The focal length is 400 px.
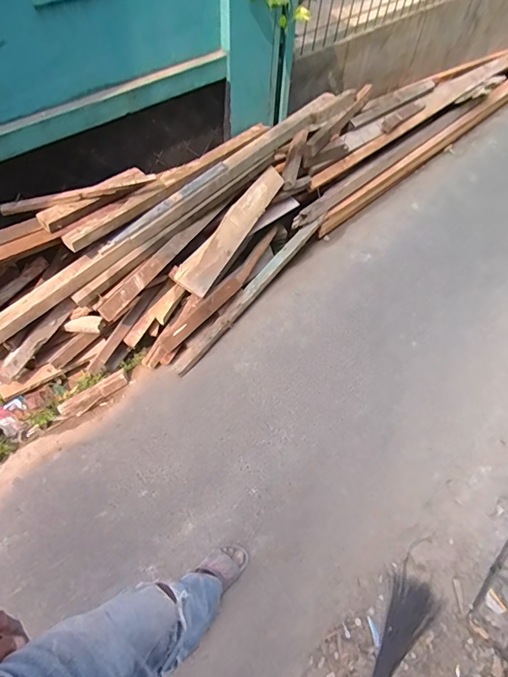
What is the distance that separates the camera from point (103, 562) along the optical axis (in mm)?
1274

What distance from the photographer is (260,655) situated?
3.884 feet

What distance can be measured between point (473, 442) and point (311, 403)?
0.668 meters

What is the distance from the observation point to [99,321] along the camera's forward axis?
5.283 feet

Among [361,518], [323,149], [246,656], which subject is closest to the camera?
[246,656]

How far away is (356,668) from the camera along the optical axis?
3.967 ft

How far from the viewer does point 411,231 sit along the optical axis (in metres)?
2.304

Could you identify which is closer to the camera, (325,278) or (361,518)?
(361,518)

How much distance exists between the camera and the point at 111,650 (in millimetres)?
564

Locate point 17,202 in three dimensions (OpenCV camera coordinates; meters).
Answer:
(-0.817, -0.471, 1.392)

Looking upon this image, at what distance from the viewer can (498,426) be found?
166.8 cm

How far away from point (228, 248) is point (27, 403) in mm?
1048

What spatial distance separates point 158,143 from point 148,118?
0.129 metres

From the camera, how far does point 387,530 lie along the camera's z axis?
56.62 inches

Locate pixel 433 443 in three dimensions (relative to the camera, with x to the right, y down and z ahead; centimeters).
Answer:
(71.5, 42.1, 160.6)

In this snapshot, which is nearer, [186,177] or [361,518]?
[361,518]

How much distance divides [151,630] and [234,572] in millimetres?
645

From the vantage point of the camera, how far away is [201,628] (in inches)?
41.79

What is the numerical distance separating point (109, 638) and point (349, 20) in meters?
2.746

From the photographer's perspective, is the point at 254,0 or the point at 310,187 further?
the point at 310,187

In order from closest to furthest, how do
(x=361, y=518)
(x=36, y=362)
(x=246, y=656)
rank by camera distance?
1. (x=246, y=656)
2. (x=361, y=518)
3. (x=36, y=362)

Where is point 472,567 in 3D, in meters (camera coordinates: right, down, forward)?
(0.746, 0.782, 1.372)

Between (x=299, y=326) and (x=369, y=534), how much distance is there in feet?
2.974
